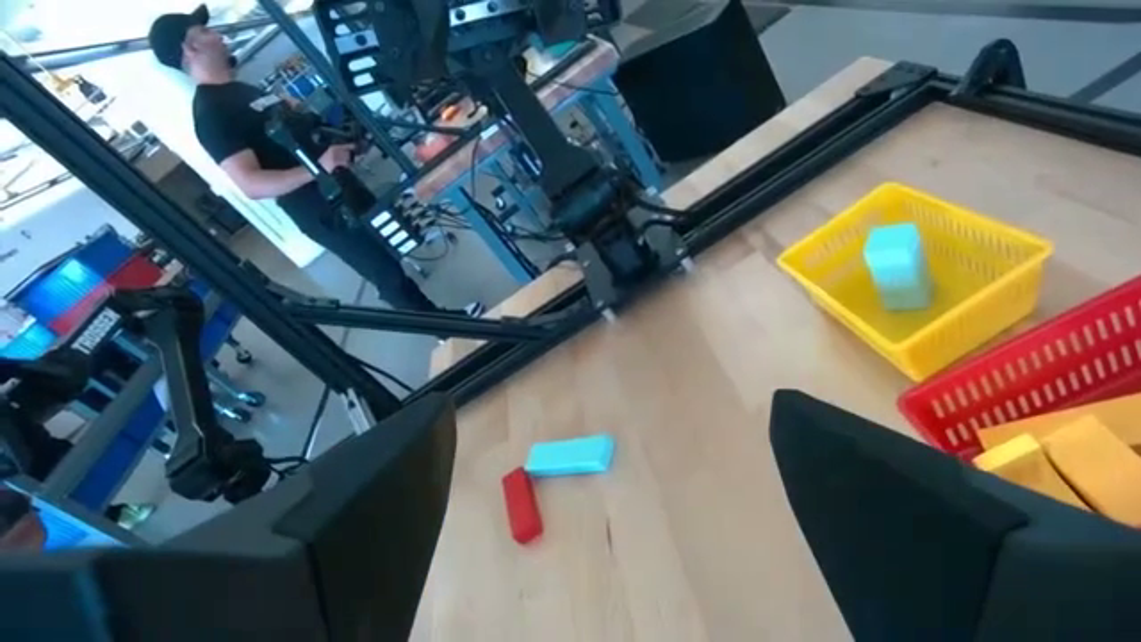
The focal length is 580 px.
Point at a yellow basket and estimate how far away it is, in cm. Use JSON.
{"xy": [985, 255], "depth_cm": 39.5}
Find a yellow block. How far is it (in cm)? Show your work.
Position in the image: (1095, 462)
Opposite edges: (1080, 495), (1125, 445)
Apparent size = sqrt((1125 - 1080)^2 + (495 - 445)^2) = 67 px
Physical size: about 3.4 cm
Distance from the camera = focal length * physical size / apparent size = 580 * 3.4 / 67 = 29.4 cm
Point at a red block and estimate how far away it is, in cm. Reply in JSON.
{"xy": [525, 518], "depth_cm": 51.1}
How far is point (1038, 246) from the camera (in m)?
0.346
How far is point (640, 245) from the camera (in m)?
0.665
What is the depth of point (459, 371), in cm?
75.4
